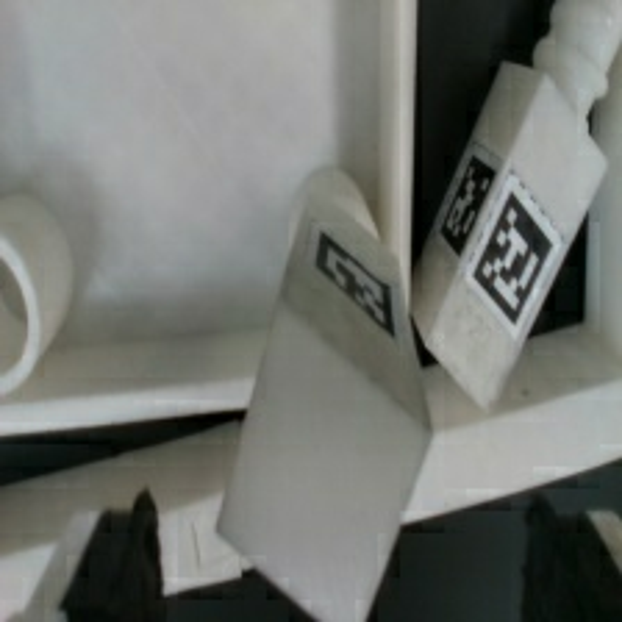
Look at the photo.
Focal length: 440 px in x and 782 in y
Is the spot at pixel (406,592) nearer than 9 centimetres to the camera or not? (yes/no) no
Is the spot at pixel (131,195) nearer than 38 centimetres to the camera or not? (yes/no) yes
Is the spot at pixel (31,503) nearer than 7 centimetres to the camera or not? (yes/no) no
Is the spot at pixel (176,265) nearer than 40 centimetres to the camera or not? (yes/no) yes
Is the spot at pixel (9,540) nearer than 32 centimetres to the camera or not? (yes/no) yes
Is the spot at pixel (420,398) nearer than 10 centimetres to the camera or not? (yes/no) yes
